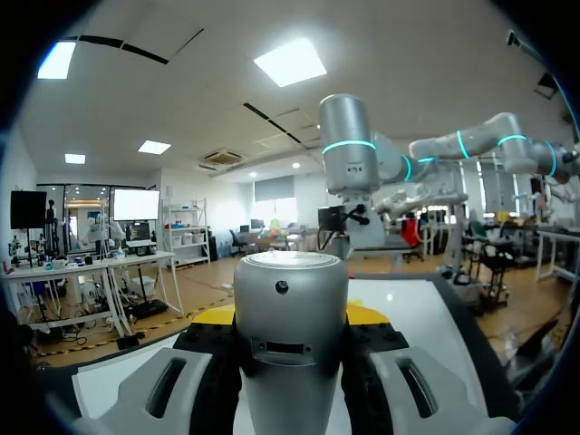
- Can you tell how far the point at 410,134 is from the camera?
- 2.996 m
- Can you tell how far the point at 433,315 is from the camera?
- 0.344 m
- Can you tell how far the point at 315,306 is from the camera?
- 0.068 m
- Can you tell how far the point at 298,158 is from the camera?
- 4.424 m
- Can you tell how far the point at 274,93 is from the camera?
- 2.042 m
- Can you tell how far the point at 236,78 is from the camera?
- 1.633 m
